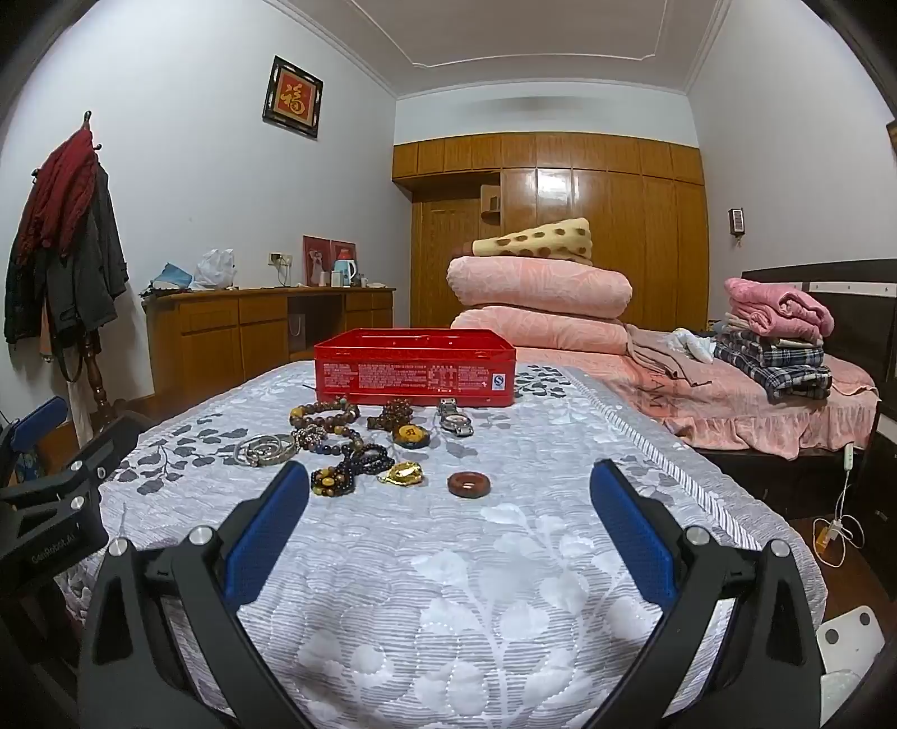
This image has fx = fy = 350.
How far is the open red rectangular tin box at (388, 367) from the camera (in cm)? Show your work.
Actual span ≈ 24.0 cm
Edge pixels: (314, 366), (514, 369)
Span in the image = √((514 - 314)² + (369 - 366)²) = 200 px
Distance = focal length · actual span / span in the image = 350 · 24.0 / 200 = 42.0 cm
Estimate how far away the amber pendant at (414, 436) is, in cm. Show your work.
Actual span ≈ 3.3 cm
Edge pixels: (393, 436), (430, 436)
Span in the image = 430 - 393 = 37 px
Distance = focal length · actual span / span in the image = 350 · 3.3 / 37 = 31.2 cm
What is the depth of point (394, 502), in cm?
21.2
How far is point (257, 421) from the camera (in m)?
0.329
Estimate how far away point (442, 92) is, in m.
3.270
